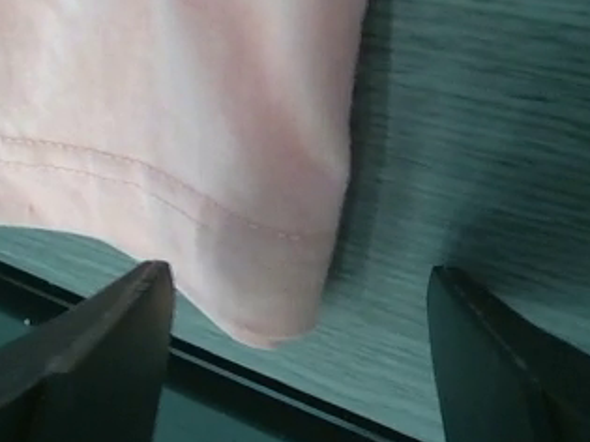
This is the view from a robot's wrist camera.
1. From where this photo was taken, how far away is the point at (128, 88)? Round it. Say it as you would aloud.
Sixteen centimetres
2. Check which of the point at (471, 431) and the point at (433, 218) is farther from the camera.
The point at (433, 218)
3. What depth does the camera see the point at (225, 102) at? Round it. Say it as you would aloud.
Fifteen centimetres
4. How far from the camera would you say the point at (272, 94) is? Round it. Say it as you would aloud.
Fourteen centimetres
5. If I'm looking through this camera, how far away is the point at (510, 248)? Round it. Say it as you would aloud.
Fourteen centimetres
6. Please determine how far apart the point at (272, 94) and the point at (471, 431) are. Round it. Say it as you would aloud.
Seven centimetres
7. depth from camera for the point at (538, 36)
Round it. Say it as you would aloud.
Twelve centimetres
